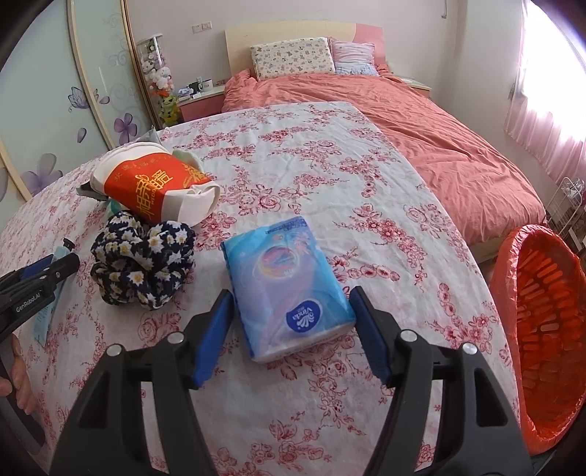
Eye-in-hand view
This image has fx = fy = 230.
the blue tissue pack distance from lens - 110 mm
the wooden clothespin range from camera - not found
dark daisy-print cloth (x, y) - [143, 264]
